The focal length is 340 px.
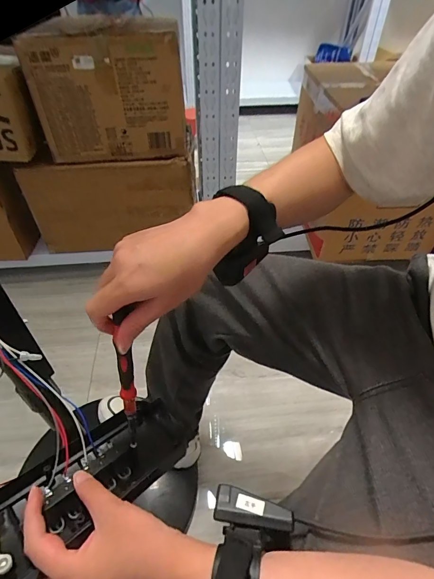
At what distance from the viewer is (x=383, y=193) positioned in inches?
13.63

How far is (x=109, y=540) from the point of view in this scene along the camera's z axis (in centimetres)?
27.3

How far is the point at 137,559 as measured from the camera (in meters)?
0.266

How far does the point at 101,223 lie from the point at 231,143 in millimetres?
484

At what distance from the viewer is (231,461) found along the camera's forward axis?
0.829m

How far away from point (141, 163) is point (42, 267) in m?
0.551

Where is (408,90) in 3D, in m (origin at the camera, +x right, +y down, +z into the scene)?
(0.161, -0.167, 0.288)

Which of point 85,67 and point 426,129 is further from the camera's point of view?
point 85,67

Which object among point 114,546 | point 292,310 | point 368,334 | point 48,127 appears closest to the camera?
point 114,546

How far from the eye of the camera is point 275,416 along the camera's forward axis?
3.015 ft

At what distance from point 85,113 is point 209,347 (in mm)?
729

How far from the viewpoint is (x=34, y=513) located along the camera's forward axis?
28.3 cm

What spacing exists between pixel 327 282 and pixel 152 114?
692 mm

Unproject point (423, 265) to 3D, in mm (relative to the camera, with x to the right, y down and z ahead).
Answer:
(286, -33, 473)

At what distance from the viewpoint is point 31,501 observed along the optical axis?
29.0cm

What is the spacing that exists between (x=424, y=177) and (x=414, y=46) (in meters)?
0.114

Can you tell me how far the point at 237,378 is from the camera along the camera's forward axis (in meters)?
0.997

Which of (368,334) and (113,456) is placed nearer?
(113,456)

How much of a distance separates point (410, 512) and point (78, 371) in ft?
2.962

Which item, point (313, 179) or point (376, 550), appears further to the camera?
point (313, 179)

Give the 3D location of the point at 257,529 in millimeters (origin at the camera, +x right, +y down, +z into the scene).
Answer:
(35, 204, 292)

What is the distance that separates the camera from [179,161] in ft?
3.225

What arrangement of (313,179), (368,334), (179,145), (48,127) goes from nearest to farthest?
(313,179), (368,334), (48,127), (179,145)
